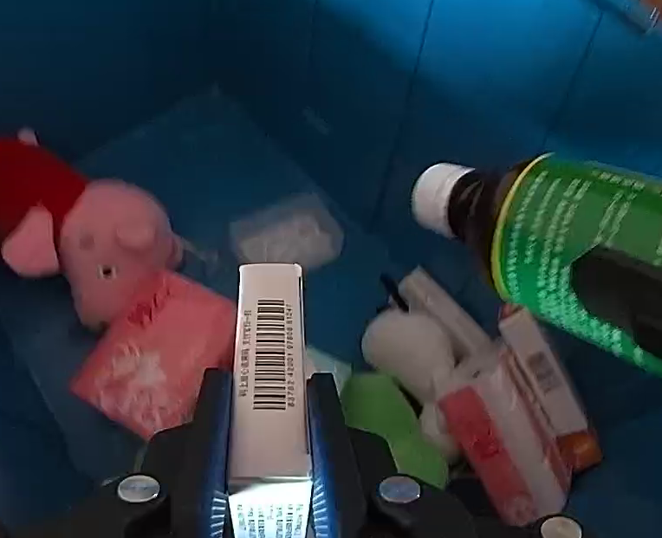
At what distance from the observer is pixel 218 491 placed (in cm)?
8.4

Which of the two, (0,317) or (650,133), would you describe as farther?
(0,317)

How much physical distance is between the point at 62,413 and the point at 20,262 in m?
0.12

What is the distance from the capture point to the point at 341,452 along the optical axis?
0.09 meters

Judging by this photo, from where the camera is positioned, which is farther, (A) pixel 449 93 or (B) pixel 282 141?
(B) pixel 282 141

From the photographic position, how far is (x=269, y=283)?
0.14 meters

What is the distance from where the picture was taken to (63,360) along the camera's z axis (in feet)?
1.19

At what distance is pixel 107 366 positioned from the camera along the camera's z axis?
12.82 inches

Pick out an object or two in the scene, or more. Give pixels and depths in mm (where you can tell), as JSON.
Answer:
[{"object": "clear bag", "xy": [286, 230]}, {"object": "blue bin", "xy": [58, 11]}, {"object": "white medicine box", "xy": [267, 359], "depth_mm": 121}, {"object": "pink packet", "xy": [152, 359]}, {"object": "pink pig plush", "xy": [84, 230], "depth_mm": 338}, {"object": "bottle", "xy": [612, 236]}]

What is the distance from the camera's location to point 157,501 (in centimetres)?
7.4

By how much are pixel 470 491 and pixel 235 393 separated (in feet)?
0.99

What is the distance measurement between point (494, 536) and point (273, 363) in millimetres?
64

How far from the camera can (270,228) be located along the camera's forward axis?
0.44m

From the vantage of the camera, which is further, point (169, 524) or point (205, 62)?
point (205, 62)

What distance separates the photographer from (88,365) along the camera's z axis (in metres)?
0.33

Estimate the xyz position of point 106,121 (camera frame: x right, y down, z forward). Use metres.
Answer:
(-0.200, -0.133, 0.435)

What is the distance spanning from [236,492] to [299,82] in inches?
14.36

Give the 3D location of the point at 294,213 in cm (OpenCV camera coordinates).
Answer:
(-3.1, -4.7, 45.4)
